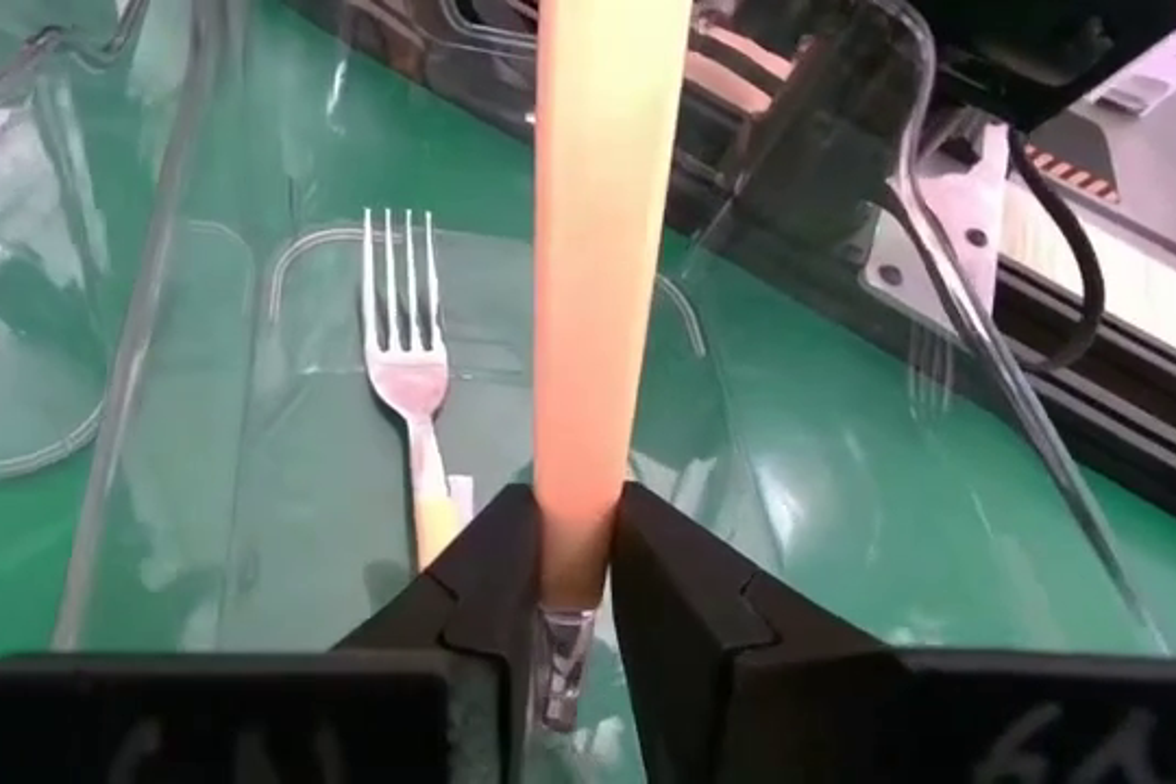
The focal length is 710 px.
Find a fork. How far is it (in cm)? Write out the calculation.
Pixel: (406, 362)
Edges: (375, 392), (446, 383)
Span in the image = √((446 − 375)² + (392 − 383)²) = 72 px
Real span ≈ 2.1 cm
Depth = focal length × real span / span in the image = 710 × 2.1 / 72 = 20.7 cm
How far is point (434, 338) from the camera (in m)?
0.220
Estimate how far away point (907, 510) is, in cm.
23.8
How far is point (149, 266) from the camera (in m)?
0.216
